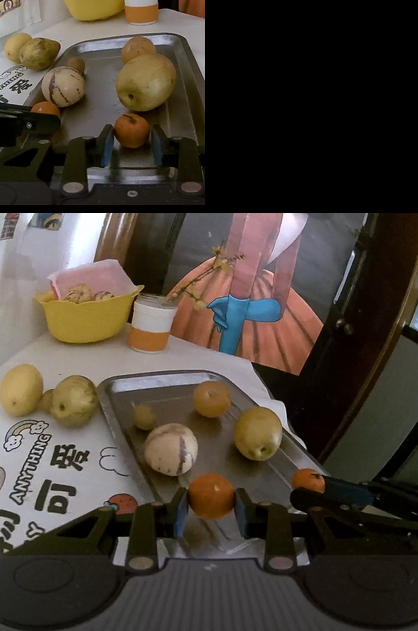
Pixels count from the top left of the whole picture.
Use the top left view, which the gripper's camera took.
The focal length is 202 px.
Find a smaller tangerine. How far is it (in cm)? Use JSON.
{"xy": [132, 130], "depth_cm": 13.7}
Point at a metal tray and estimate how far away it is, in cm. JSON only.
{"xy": [195, 84], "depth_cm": 20.7}
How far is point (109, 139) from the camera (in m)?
0.119
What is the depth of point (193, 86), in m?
0.209
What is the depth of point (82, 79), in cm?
22.1
